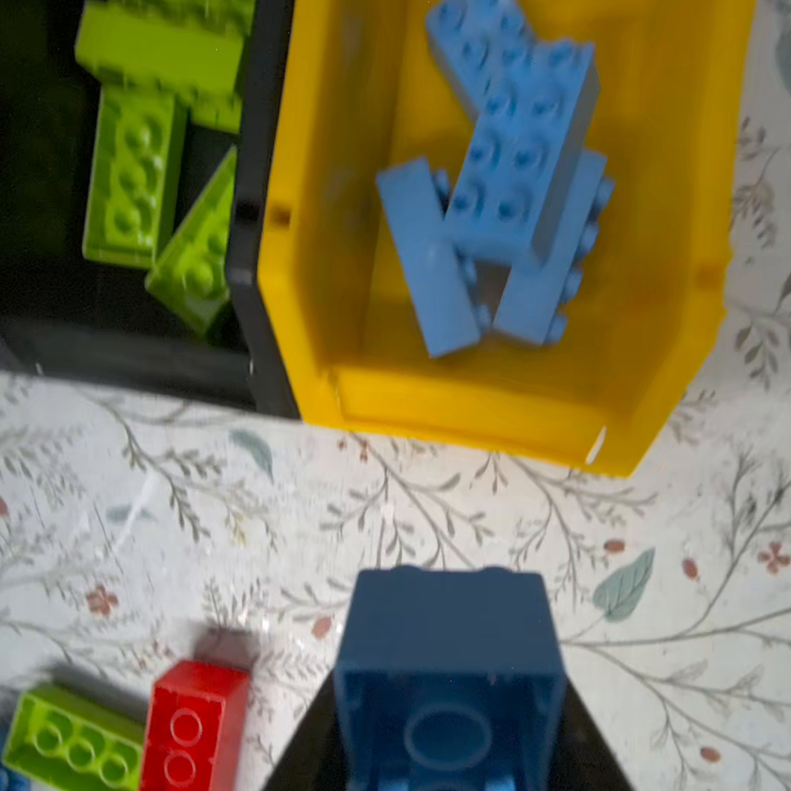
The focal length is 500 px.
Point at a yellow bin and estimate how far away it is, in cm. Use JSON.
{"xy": [573, 404], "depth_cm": 16.5}
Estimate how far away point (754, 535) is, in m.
0.204
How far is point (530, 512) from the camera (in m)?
0.211
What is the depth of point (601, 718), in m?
0.209
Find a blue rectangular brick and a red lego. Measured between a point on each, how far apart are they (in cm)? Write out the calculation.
Blue rectangular brick: at (543, 289), depth ≈ 17.6 cm
Red lego: at (200, 692), depth ≈ 19.9 cm
Offset in the image plane ≈ 19.5 cm
Depth offset = 19.9 - 17.6 = 2.3 cm
Distance = √(offset in the image plane² + depth offset²) = √(19.5² + 2.3²) = 19.6 cm
